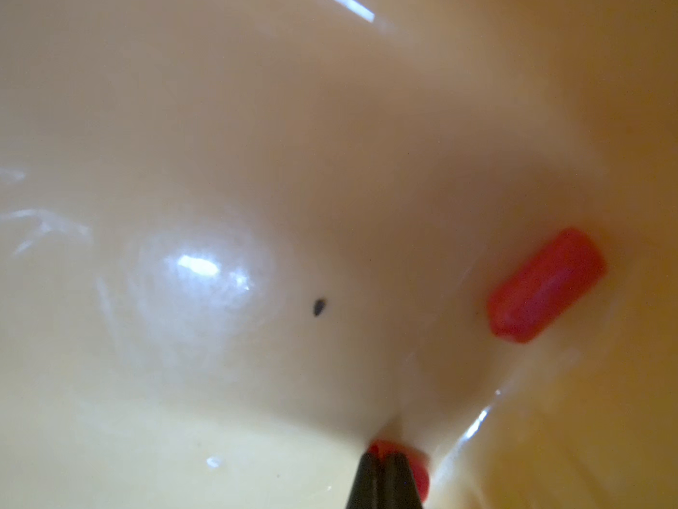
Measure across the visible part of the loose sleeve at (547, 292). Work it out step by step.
Real size: about 1.5 cm
Edge pixels: (522, 264), (564, 311)
Size in the image = sqrt((564 - 522)^2 + (311 - 264)^2) = 63 px
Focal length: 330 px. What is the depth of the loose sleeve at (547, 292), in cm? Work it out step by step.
Depth = focal length * real size / size in the image = 330 * 1.5 / 63 = 7.9 cm
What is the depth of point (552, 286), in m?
0.08
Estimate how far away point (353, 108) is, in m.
0.06
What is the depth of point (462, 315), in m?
0.08
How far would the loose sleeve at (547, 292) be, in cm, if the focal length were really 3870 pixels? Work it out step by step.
Depth = focal length * real size / size in the image = 3870 * 1.5 / 63 = 92.1 cm
